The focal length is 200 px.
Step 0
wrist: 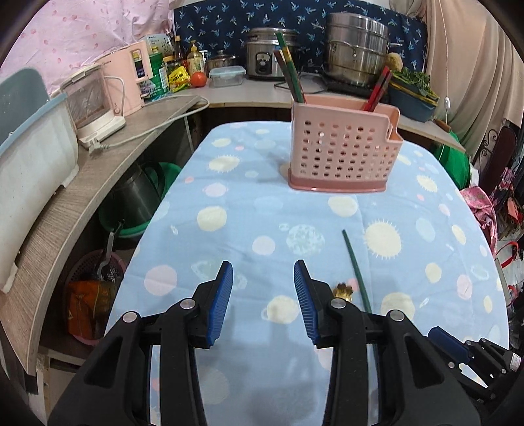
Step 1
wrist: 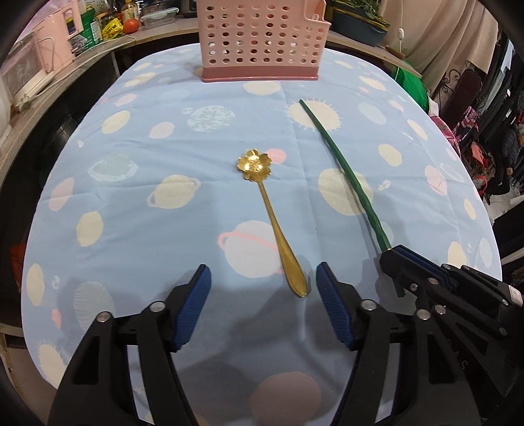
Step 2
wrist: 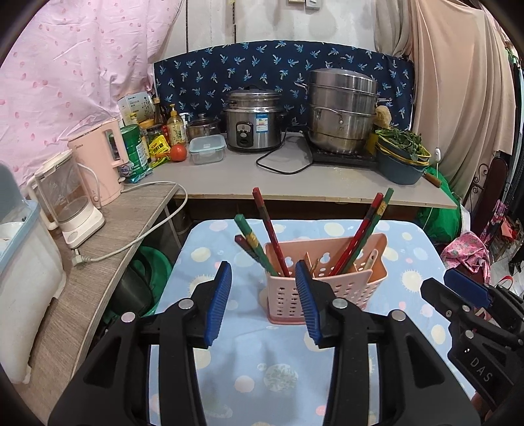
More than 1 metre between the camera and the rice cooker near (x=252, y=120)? No
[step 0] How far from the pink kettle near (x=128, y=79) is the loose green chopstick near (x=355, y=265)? 0.765 metres
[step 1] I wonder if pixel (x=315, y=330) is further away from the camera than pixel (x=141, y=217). No
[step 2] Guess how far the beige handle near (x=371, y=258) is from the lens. 0.294 metres
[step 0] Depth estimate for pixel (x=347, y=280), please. 0.223 metres
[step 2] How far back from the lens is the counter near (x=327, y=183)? 0.627 metres
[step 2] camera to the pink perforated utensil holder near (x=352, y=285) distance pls 0.240 metres
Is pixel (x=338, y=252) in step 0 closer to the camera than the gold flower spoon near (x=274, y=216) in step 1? No
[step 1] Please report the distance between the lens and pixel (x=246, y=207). 0.152 metres
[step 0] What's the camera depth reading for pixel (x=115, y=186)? 0.452 metres
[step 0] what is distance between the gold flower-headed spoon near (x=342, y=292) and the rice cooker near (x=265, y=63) 0.857 metres
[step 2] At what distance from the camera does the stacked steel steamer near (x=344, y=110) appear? 0.593 metres
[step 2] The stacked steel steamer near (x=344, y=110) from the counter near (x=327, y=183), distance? 0.267 metres
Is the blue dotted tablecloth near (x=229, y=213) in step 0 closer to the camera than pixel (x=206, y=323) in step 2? No
